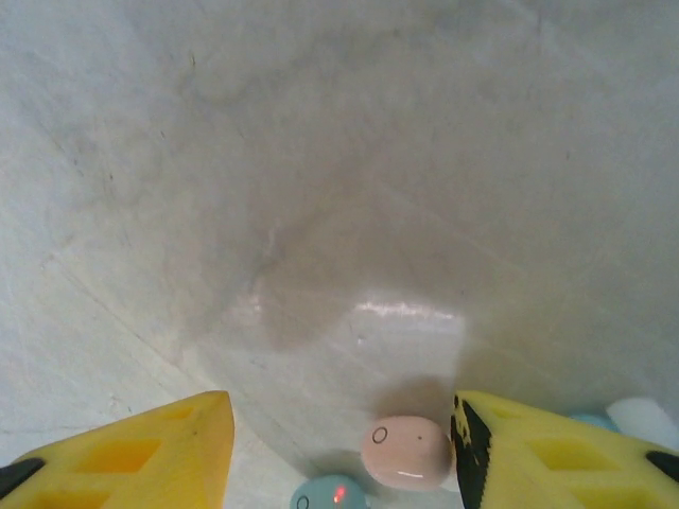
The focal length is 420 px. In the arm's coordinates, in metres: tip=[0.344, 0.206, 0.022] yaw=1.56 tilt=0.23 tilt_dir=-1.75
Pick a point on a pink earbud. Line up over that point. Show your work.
Pink earbud: at (406, 452)
Where the gripper would land: (350, 382)
Gap right in the image: about 0.014 m
Gap up in the image: about -0.009 m
Image right, in the arm's axes = (cos(yaw), sin(yaw)) = (cos(1.56), sin(1.56)) = (0.011, 1.000)
Image up, in the arm's axes = (-sin(yaw), cos(yaw)) = (-1.000, 0.011)
Move = gap right * image right + gap up * image up = 0.014 * (0.011, 1.000) + (-0.009) * (-1.000, 0.011) = (0.009, 0.014) m
Goal = tip + move = (0.344, 0.206) + (0.009, 0.014) = (0.353, 0.220) m
Length of the move = sqrt(0.009^2 + 0.014^2) = 0.017 m
Lined up already (within 0.02 m)? 0.017 < 0.02, so yes
